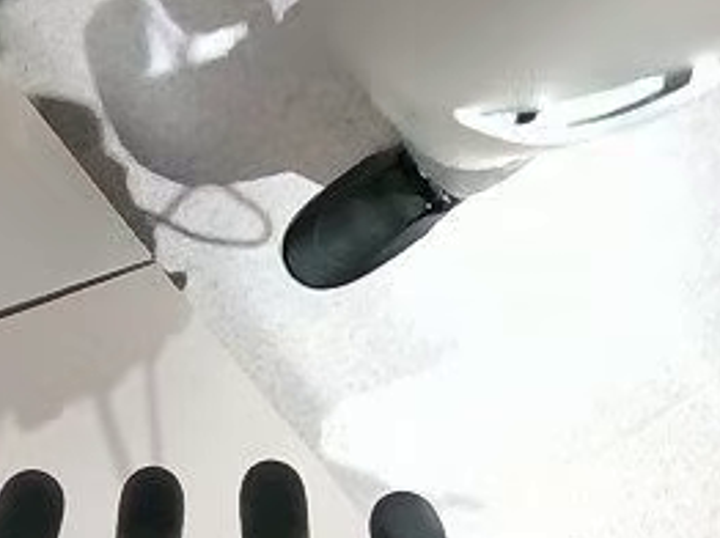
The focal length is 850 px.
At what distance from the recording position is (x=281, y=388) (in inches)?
26.11

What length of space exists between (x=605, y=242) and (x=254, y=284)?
24.9cm

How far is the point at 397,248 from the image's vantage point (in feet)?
2.032

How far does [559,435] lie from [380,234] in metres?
0.211

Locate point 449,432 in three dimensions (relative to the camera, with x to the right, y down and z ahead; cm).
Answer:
(6.4, 12.4, 67.4)

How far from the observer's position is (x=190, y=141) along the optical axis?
583 mm

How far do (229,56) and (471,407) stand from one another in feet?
1.024

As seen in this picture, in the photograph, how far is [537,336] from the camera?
2.207ft

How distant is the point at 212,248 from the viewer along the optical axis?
633 mm

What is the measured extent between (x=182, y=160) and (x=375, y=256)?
0.148 m

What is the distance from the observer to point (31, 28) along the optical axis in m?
0.563

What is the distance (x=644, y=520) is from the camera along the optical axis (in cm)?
68.8

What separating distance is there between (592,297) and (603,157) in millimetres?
98

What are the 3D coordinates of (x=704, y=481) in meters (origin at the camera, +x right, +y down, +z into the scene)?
(0.239, 0.156, 0.689)

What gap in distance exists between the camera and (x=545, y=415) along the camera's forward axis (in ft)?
2.224

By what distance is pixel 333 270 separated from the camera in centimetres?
61.1

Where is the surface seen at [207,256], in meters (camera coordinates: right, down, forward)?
(-0.113, -0.010, 0.633)
